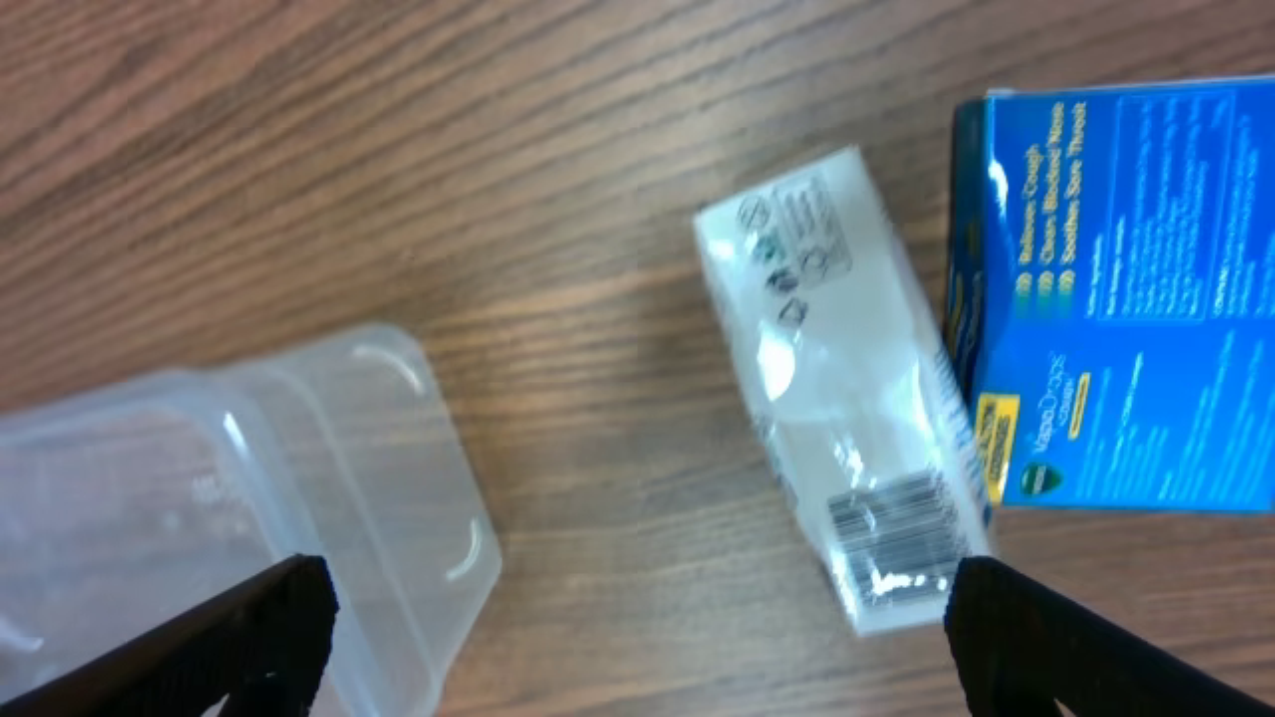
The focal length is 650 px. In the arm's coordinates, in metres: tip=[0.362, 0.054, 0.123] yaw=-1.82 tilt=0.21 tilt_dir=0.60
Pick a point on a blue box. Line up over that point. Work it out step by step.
Blue box: at (1112, 287)
Where the gripper would land: (696, 349)
Offset right in the image ≈ 0.105 m
Offset up in the image ≈ 0.032 m
Image right, in the arm's axes = (cos(yaw), sin(yaw)) = (cos(-1.82), sin(-1.82)) = (-0.247, -0.969)
Image up, in the arm's axes = (-sin(yaw), cos(yaw)) = (0.969, -0.247)
Move = offset right * image right + offset up * image up = 0.105 * (-0.247, -0.969) + 0.032 * (0.969, -0.247) = (0.005, -0.110) m
Goal = tip + move = (0.362, 0.054) + (0.005, -0.110) = (0.367, -0.056) m
Length of the move = sqrt(0.005^2 + (-0.110)^2) = 0.110 m
Already lined up (within 0.02 m)? 0.110 >= 0.02, so no
